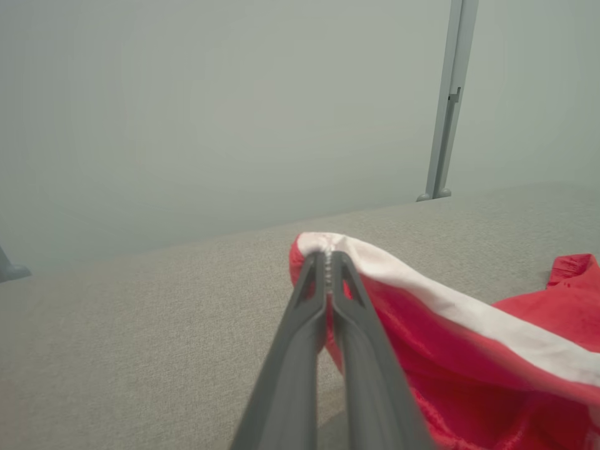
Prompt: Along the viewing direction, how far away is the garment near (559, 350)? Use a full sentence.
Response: The range from the camera to the garment near (559, 350) is 127 mm.

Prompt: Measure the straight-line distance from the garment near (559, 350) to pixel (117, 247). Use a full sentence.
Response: Between the garment near (559, 350) and pixel (117, 247), the distance is 735 mm.

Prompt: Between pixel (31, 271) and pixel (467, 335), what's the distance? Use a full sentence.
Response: The estimated distance from pixel (467, 335) to pixel (31, 271) is 806 mm.

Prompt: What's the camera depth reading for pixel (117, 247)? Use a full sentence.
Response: Pixel (117, 247) has a depth from the camera of 670 mm.

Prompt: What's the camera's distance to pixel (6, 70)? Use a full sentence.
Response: Pixel (6, 70) appears at a camera distance of 504 mm.

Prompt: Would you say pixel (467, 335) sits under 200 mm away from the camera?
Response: Yes.

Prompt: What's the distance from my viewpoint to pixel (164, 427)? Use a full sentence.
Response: From the lens, pixel (164, 427) is about 189 mm away.

